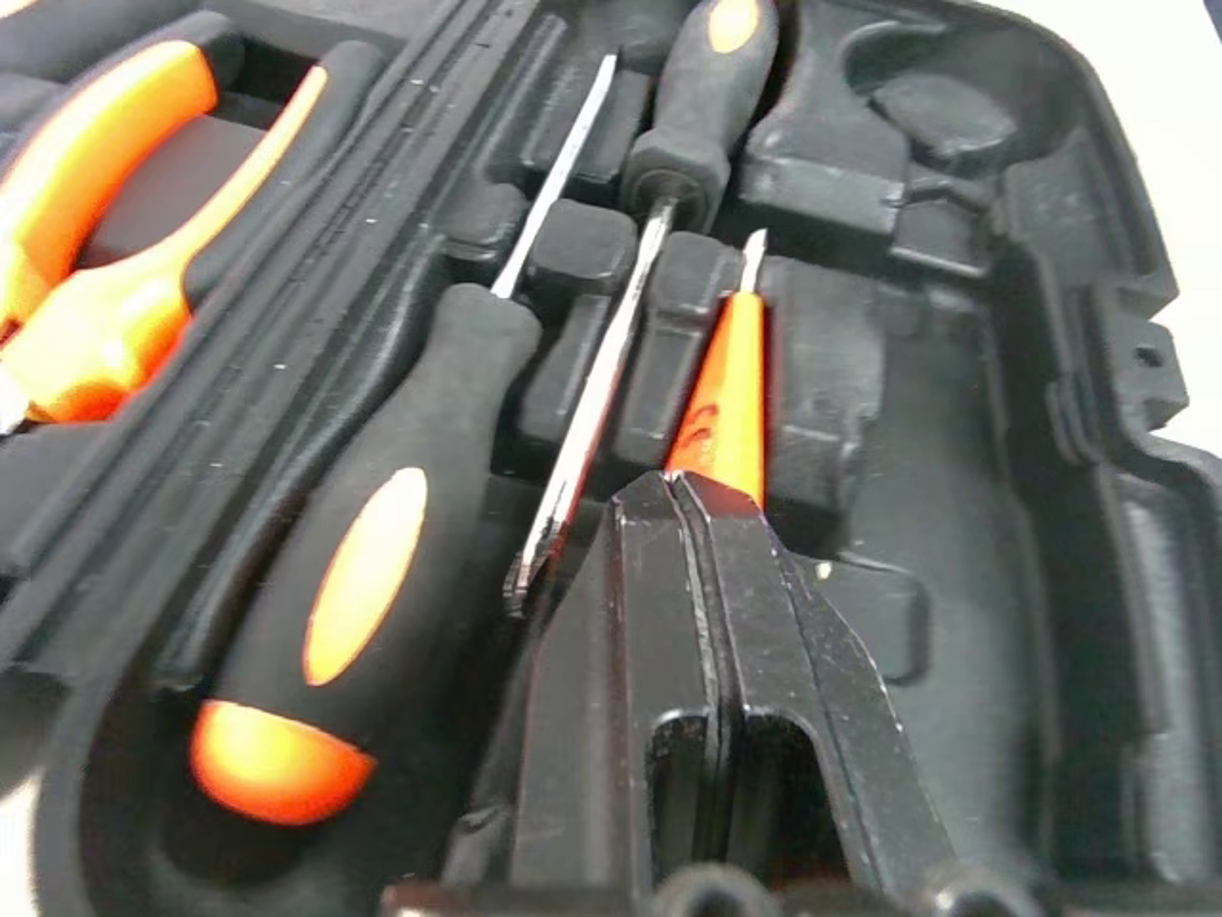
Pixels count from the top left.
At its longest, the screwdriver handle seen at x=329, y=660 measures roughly 8.1 cm.
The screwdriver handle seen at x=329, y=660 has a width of 2.2 cm.
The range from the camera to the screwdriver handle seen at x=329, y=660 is 8.7 cm.
